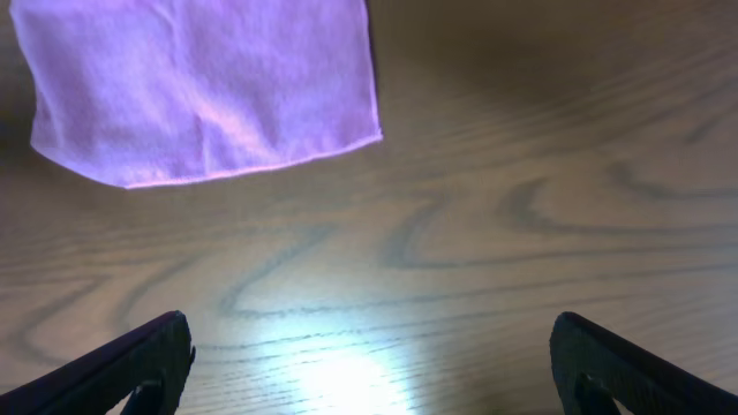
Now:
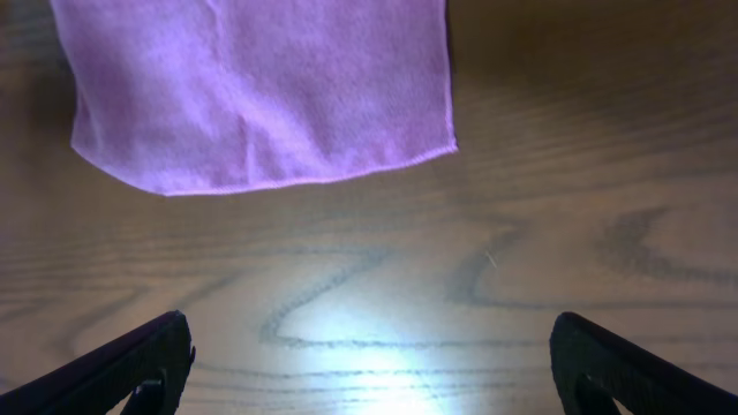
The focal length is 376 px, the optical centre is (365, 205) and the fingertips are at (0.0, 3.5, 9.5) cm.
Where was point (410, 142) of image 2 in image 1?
[344, 132]
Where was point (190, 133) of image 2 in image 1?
[149, 130]
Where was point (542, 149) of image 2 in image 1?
[451, 135]
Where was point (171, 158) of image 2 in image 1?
[132, 153]
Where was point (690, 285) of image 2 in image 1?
[567, 239]
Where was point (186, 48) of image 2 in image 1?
[145, 56]
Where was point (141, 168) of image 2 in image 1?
[103, 163]
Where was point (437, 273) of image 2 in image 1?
[372, 244]
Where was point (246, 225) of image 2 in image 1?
[202, 211]
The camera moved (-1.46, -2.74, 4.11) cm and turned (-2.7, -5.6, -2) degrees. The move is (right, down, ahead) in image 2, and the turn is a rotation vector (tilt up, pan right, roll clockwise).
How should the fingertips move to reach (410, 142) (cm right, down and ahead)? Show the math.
Same point in image 1: (344, 132)
Lens distortion: small
With the camera's turn undone = (344, 132) rotated by (2.7, 5.6, 2) degrees = (384, 113)
Shift in y = 113 − 142 = -29 px
Pixels from centre = 113 − 205 = -92 px
Depth = (focal length × move down − pixels from centre × move ahead) ÷ shift = (376 × (-2.74) − (-92) × 4.11) ÷ (-29) = (-1030.24 − (-378.12)) ÷ (-29) = -652.12 ÷ (-29) = 22.5 cm
Right of the camera = (x − centre x) × depth ÷ focal length = (410 − 365) × 22.5 ÷ 376 = 2.7 cm
Down from the camera = (y − centre y) × depth ÷ focal length = (142 − 205) × 22.5 ÷ 376 = -3.8 cm
From the fingertips = (right, down, depth) − fingertips = (2.7, -3.8, 22.5) − (0.0, 3.5, 9.5) = (2.7, -7.3, 13.0) cm
Between the fingers? no
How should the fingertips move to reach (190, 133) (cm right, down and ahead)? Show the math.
Same point in image 1: (149, 130)
Lens distortion: small
With the camera's turn undone = (149, 130) rotated by (2.7, 5.6, 2) degrees = (196, 109)
Shift in y = 109 − 133 = -24 px
Pixels from centre = 109 − 205 = -96 px
Depth = (focal length × move down − pixels from centre × move ahead) ÷ shift = (376 × (-2.74) − (-96) × 4.11) ÷ (-24) = (-1030.24 − (-394.56)) ÷ (-24) = -635.68 ÷ (-24) = 26.5 cm
Right of the camera = (x − centre x) × depth ÷ focal length = (190 − 365) × 26.5 ÷ 376 = -12.3 cm
Down from the camera = (y − centre y) × depth ÷ focal length = (133 − 205) × 26.5 ÷ 376 = -5.1 cm
From the fingertips = (right, down, depth) − fingertips = (-12.3, -5.1, 26.5) − (0.0, 3.5, 9.5) = (-12.3, -8.6, 17.0) cm
Between the fingers? no
